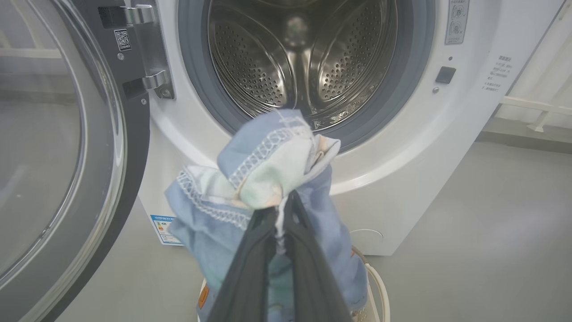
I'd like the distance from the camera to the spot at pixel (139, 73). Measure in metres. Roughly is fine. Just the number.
0.25
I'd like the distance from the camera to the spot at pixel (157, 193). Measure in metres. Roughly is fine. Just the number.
0.41
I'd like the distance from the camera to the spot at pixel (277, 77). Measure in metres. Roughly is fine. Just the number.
0.60
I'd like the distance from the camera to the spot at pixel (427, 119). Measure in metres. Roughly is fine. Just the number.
0.34
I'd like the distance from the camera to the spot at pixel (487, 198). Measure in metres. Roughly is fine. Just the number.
0.77
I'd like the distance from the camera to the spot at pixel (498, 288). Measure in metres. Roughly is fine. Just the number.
0.51
